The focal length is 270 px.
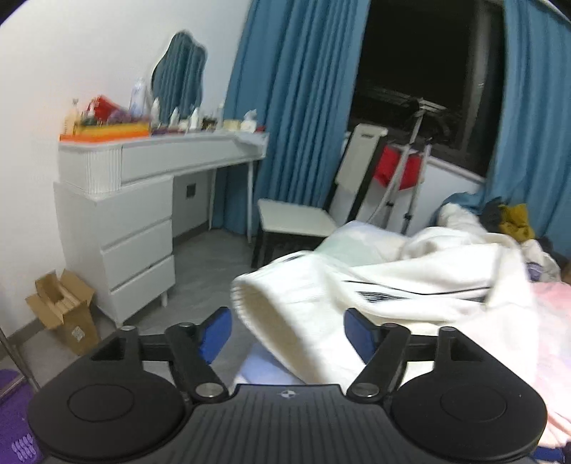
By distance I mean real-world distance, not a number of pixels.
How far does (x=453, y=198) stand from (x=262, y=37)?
1707 mm

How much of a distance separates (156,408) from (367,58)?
6.615 ft

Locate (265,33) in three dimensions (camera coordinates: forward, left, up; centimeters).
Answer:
(149.7, 15.8, 151.2)

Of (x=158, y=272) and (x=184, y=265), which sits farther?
(x=184, y=265)

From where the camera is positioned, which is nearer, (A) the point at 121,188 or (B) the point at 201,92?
(A) the point at 121,188

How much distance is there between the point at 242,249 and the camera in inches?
71.98

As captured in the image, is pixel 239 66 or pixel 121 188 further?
pixel 239 66

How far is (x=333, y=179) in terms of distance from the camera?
156.2cm

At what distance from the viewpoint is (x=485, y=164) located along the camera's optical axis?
142.7cm

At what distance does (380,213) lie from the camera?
1609 millimetres

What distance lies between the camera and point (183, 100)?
1.373 metres

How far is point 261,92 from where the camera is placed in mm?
1667

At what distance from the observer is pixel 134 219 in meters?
0.855

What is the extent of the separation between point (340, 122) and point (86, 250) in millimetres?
1543

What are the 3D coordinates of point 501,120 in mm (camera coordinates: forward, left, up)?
(1091, -1297, 732)

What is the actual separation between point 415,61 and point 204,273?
1.984m

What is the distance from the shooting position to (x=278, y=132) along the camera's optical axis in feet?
5.676
